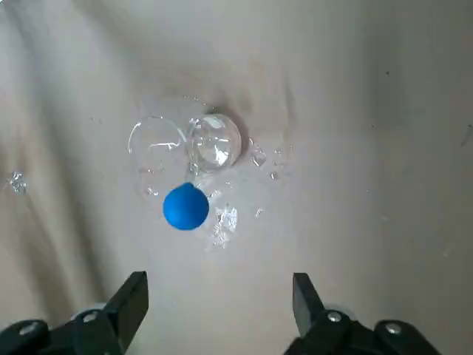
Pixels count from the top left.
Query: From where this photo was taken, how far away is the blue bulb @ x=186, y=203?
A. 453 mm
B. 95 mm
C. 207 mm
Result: C.
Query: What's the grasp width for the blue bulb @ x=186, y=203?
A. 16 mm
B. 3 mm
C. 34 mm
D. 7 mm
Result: C.
